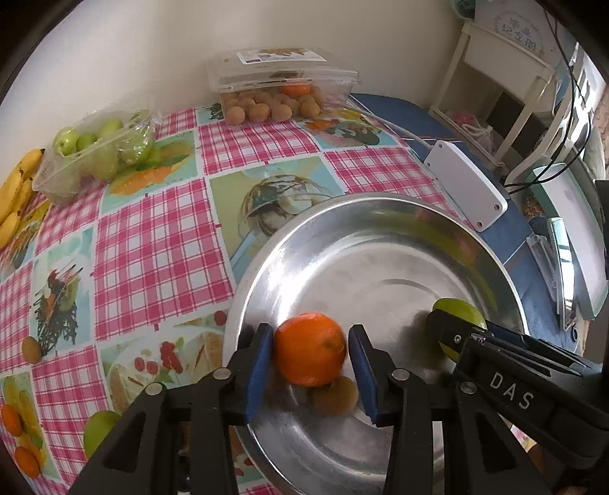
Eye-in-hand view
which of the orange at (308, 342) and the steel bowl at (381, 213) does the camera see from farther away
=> the steel bowl
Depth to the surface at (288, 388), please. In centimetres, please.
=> 12.5 cm
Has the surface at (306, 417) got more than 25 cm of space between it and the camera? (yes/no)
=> no
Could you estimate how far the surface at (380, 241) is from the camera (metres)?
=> 0.179 m
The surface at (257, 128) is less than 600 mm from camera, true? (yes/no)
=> yes
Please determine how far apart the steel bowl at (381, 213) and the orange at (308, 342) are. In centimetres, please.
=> 11.7 cm
